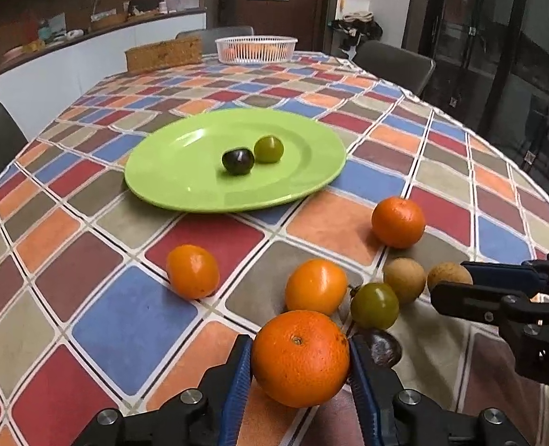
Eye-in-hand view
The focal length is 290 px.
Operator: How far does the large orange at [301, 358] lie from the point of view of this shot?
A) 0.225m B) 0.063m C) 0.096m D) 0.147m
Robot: C) 0.096m
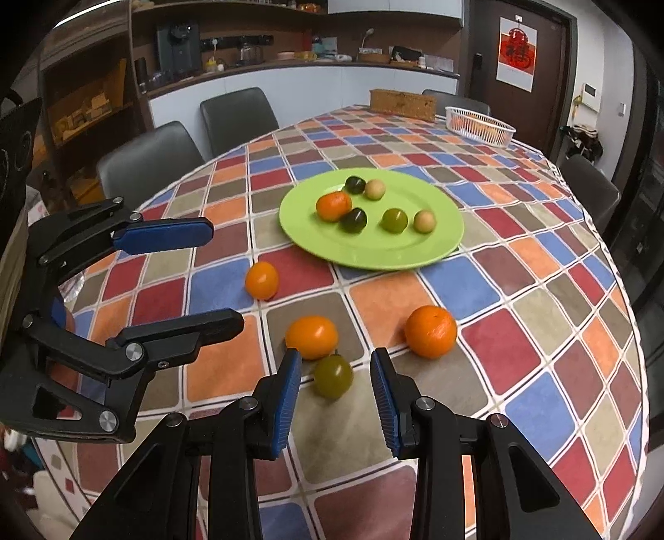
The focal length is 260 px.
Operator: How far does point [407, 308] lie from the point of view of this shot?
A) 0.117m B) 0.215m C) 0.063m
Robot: B) 0.215m
